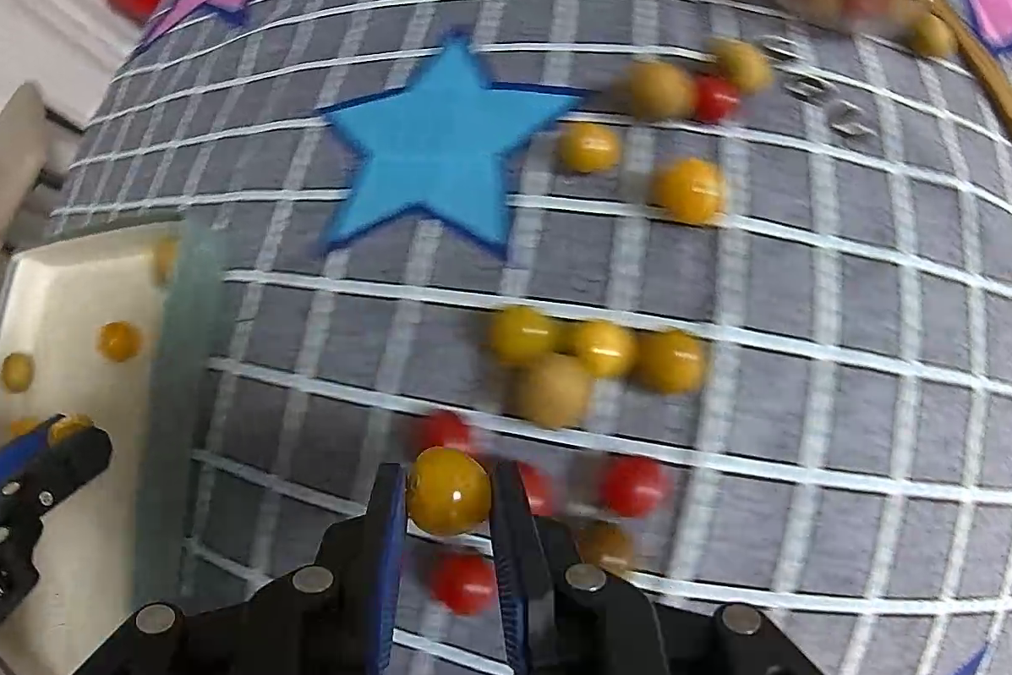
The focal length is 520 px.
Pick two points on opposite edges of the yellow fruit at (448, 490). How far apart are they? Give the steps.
True span ≈ 2.1 cm
Opposite edges: (448, 448), (448, 535)
Apparent span = 535 - 448 = 87 px
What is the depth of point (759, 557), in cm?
13.9
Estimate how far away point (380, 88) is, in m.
0.236
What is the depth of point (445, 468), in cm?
11.8
